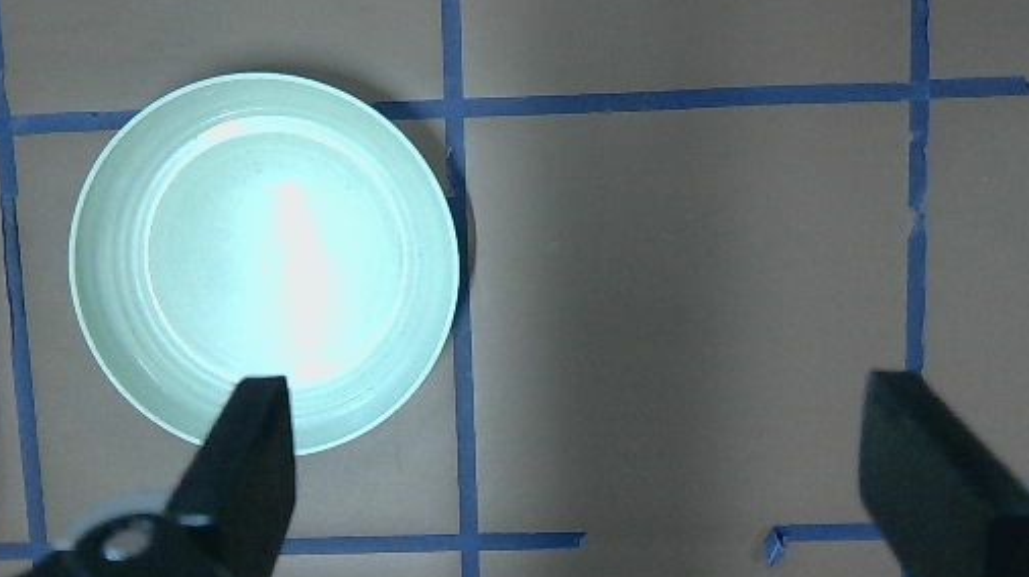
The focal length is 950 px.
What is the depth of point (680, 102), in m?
0.490
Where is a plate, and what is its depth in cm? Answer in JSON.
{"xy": [263, 263], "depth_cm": 49.9}
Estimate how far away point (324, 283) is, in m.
0.499
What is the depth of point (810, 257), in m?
0.498
